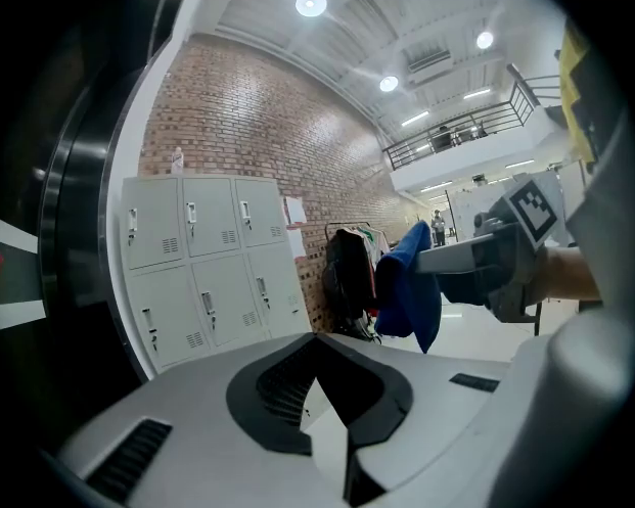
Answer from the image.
the point at (x=438, y=162) / the cloth at (x=409, y=283) distance	5.7 meters
depth difference (the point at (x=410, y=199) farther than the cloth at (x=409, y=283))	5.1 meters
the point at (x=259, y=192) depth (from camera)	0.9 meters
larger camera distance the point at (x=266, y=228) or the point at (x=438, y=162)	the point at (x=438, y=162)
the point at (x=433, y=192) range from camera	4.7 meters
camera-to-point at (x=407, y=183) distance	4.3 meters
